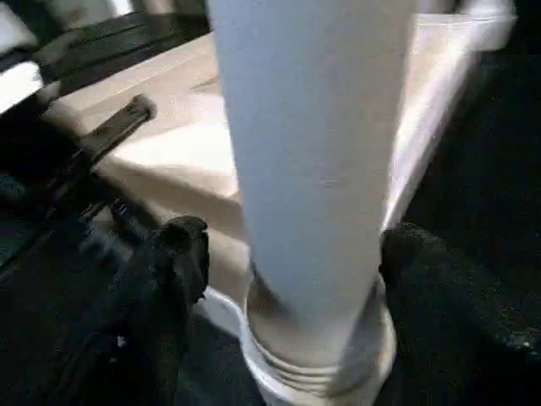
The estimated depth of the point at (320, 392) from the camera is 103 mm.
